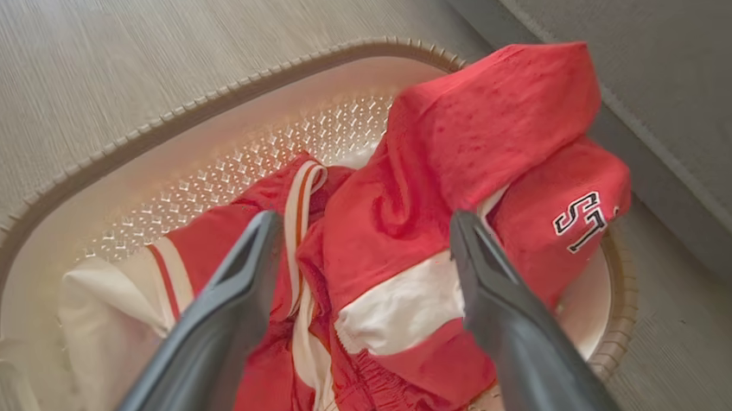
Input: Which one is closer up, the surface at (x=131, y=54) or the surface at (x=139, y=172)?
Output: the surface at (x=139, y=172)
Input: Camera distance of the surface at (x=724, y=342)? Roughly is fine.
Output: 39 centimeters
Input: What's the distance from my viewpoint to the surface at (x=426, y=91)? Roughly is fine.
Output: 25 centimeters
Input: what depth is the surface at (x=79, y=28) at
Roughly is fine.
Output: 42 centimeters
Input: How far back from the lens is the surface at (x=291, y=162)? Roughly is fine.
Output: 29 centimeters
